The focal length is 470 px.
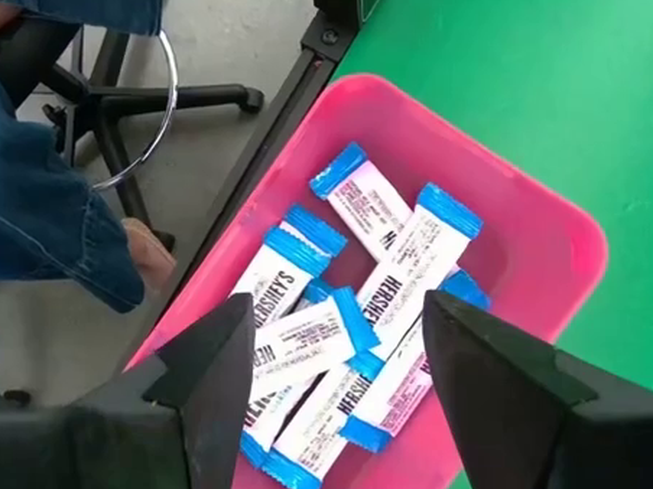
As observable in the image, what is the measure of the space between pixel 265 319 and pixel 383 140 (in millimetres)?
104

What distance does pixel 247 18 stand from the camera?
3.721ft

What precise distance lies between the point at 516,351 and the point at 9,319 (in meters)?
1.26

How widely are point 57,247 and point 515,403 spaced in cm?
44.8

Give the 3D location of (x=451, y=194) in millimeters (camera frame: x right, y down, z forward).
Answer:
(60, -24, 230)

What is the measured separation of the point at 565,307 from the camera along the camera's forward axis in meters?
0.18

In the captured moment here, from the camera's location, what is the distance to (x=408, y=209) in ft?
0.76

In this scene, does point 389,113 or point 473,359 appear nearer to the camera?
point 473,359

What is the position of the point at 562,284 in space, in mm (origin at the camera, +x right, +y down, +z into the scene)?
(94, 16, 193)

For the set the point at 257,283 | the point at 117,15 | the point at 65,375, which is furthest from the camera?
the point at 65,375

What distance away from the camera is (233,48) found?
1.13 meters

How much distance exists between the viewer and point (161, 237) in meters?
1.06

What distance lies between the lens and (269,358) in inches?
8.59

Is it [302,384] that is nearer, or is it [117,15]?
[302,384]

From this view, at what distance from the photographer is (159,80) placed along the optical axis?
1.10m

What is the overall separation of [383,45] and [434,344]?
201mm

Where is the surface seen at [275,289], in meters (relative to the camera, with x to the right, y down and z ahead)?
(-0.025, 0.021, 0.224)

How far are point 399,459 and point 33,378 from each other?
3.658 ft

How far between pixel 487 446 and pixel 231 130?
3.645ft

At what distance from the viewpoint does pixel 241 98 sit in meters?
1.07

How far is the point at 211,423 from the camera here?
0.07 meters

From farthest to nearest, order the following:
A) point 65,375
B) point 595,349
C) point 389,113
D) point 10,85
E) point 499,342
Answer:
1. point 65,375
2. point 10,85
3. point 595,349
4. point 389,113
5. point 499,342
